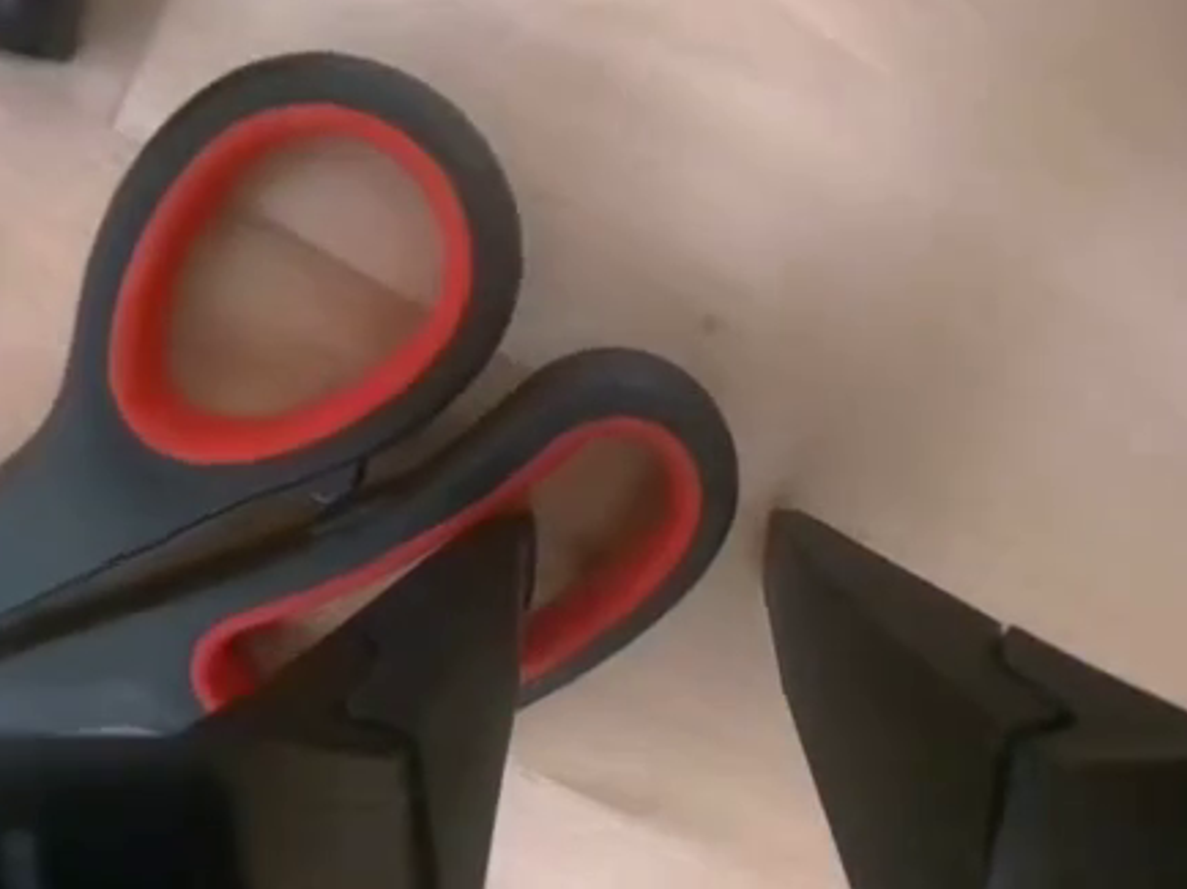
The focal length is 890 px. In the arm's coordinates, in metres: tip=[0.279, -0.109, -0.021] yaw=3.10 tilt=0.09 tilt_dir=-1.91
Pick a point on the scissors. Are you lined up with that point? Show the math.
Scissors: pixel (58, 614)
Spot straight below the gripper: (644, 547)
Gap right in the picture ≈ -0.066 m
Gap up in the picture ≈ -0.001 m
Picture right, in the arm's axes = (cos(yaw), sin(yaw)) = (cos(3.10), sin(3.10)) = (-0.999, 0.042)
Picture up, in the arm's axes = (-sin(yaw), cos(yaw)) = (-0.042, -0.999)
Move = gap right * picture right + gap up * picture up = -0.066 * (-0.999, 0.042) + (-0.001) * (-0.042, -0.999) = (0.066, -0.002) m
New position = tip + move = (0.279, -0.109) + (0.066, -0.002) = (0.345, -0.111) m
Distance to move = sqrt(0.066^2 + (-0.002)^2) = 0.066 m
Lined up (within 0.02 m)? 0.066 >= 0.02, so no
